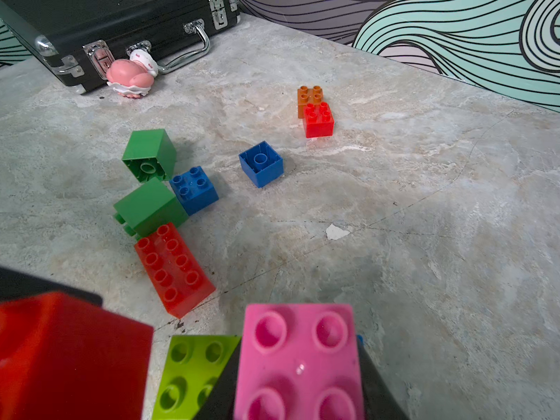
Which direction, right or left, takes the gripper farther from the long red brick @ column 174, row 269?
right
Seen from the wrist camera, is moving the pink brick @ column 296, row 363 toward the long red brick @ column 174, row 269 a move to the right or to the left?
left
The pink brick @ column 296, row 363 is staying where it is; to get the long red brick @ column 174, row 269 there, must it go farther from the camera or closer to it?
closer
